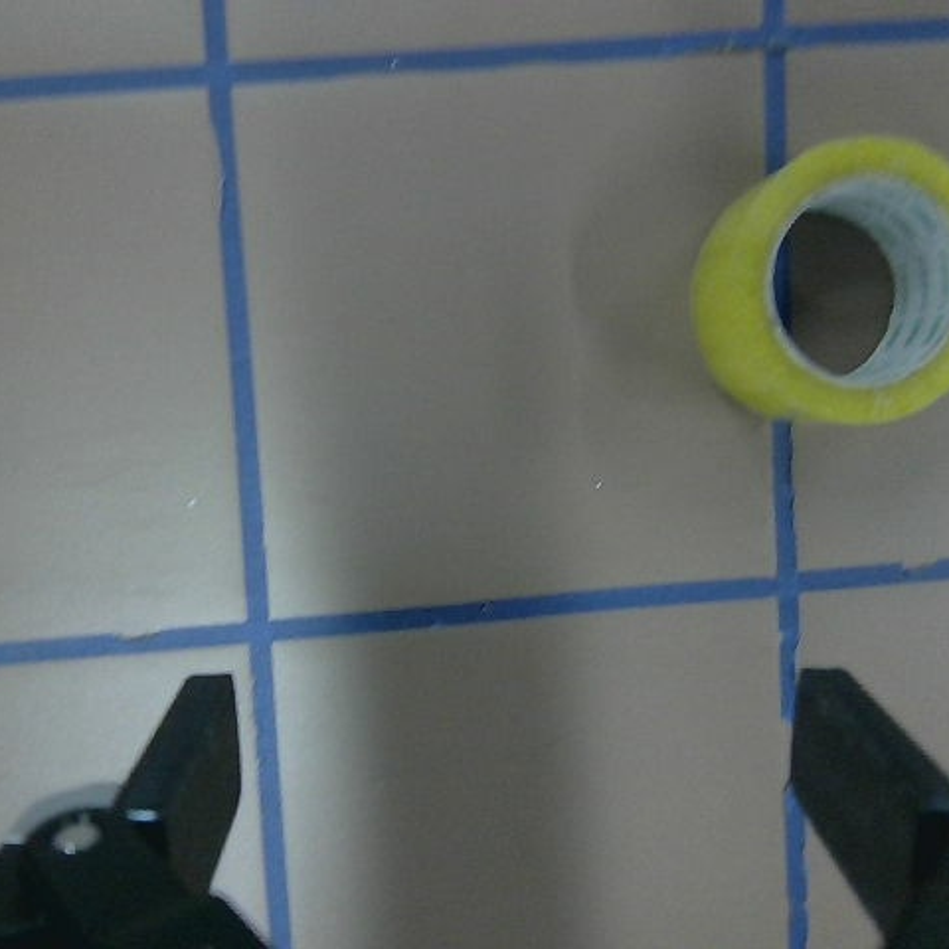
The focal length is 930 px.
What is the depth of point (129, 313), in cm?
40.4
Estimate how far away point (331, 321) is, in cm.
40.7
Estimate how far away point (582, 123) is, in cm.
40.4
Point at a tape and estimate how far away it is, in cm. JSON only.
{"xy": [894, 188], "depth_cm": 36.8}
